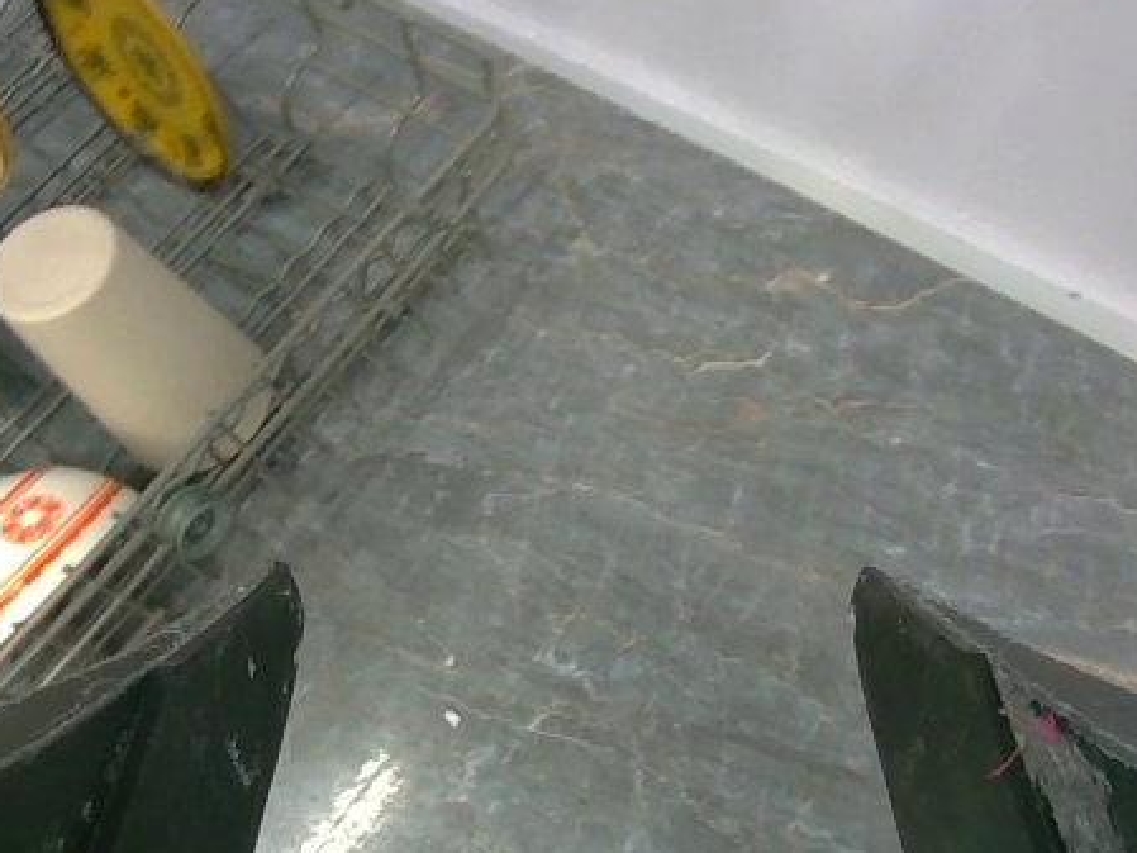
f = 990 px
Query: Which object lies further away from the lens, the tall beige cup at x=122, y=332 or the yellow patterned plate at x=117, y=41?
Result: yellow patterned plate
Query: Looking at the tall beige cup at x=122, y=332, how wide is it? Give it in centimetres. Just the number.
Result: 7
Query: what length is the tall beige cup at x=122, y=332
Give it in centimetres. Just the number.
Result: 12
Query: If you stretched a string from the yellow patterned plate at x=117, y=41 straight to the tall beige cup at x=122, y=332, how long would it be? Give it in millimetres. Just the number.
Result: 245
